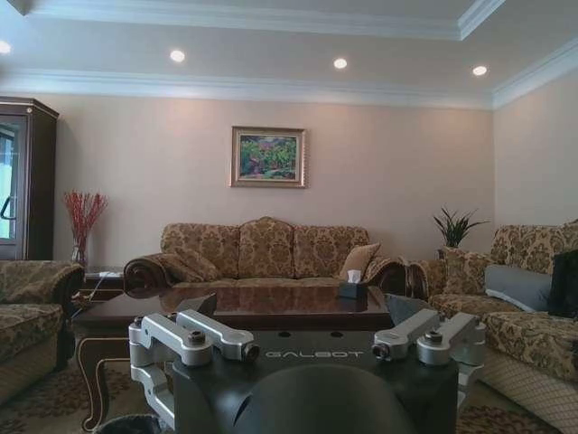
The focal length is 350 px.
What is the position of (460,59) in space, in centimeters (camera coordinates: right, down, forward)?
(166.1, -151.5, 331.8)

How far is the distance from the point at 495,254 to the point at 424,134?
69.38 inches

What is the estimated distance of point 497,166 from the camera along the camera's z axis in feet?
12.969

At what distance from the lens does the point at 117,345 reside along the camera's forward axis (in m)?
1.557

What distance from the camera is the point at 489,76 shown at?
366.2cm

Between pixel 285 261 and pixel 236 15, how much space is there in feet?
7.095

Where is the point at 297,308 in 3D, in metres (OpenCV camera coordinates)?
(0.064, 0.439, 1.737)

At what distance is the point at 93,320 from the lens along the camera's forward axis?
152.3 centimetres

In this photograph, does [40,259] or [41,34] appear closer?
[41,34]

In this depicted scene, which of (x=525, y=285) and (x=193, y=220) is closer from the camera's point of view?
(x=525, y=285)

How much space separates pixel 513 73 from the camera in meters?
3.587

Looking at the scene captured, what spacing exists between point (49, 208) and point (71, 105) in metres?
1.090

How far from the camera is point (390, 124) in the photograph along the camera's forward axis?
391.3 cm

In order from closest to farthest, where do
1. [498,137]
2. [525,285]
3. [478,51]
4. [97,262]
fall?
[525,285] → [478,51] → [97,262] → [498,137]

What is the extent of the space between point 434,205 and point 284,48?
228.6cm

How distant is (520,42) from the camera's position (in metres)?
3.021

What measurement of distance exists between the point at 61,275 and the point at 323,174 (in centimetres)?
258.5

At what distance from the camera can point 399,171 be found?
12.772ft

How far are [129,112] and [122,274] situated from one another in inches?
71.38

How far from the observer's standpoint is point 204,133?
12.262 ft

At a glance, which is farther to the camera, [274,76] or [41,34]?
[274,76]

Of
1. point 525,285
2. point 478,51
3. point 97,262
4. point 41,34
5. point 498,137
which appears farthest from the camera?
point 498,137

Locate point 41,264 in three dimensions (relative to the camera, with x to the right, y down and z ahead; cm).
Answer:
(-153.9, 28.7, 222.5)
